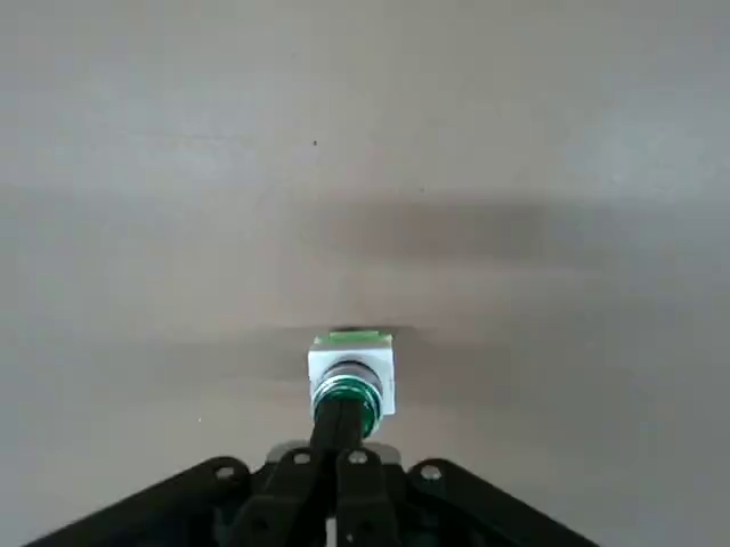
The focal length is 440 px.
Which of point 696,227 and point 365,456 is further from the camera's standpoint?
point 696,227

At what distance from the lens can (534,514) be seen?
0.088 metres

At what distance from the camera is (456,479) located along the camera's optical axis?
100mm

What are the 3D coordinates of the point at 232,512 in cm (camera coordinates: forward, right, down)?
(8.1, -2.5, 4.3)

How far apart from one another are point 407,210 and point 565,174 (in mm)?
80

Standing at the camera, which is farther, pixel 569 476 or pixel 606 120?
pixel 569 476

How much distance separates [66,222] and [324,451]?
191 millimetres

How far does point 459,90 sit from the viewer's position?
211mm

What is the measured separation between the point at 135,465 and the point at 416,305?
0.185 m

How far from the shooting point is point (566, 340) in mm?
237

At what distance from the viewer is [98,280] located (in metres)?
0.229

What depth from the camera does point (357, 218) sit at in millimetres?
223

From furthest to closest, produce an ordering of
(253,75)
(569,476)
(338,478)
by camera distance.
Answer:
(569,476) > (253,75) > (338,478)

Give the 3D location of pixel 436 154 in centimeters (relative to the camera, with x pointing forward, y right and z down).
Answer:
(21.7, 3.4, -6.2)

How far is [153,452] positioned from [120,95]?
19.2 centimetres

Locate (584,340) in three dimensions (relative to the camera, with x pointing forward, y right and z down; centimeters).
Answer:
(23.8, 11.7, 3.3)

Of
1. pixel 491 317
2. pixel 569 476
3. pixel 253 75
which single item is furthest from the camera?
pixel 569 476

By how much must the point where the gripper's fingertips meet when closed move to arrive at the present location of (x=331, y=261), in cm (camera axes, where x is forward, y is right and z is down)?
(7.2, -1.0, -6.0)

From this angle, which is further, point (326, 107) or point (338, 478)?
point (326, 107)

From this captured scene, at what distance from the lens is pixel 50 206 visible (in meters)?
0.221

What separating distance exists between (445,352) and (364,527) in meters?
0.167

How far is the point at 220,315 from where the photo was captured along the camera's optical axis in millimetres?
233

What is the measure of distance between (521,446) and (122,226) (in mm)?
246

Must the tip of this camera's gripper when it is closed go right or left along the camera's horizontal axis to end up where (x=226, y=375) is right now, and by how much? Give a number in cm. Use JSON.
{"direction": "left", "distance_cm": 6.8}

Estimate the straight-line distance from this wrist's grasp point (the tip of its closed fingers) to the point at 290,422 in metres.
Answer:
0.101

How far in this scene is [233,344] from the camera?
0.237m

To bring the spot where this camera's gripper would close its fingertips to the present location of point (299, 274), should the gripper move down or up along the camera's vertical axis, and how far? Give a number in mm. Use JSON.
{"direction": "up", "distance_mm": 54}
